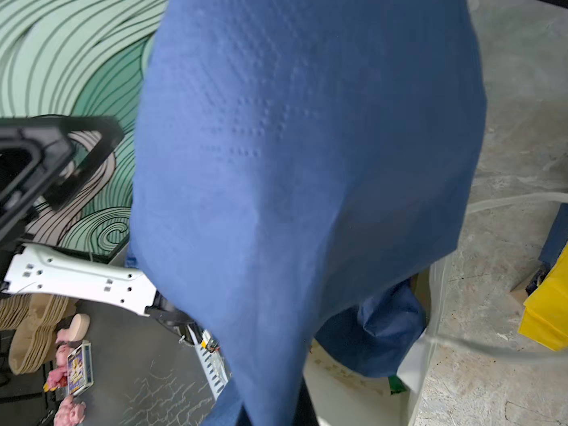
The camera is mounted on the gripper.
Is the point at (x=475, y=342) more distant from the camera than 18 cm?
Yes
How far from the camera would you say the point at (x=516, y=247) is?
37.8 cm
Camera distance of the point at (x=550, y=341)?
28.7 cm
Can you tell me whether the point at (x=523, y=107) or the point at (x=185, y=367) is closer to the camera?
The point at (x=523, y=107)
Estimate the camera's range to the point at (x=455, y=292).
39.0 cm
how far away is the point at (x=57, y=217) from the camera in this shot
58.2 cm
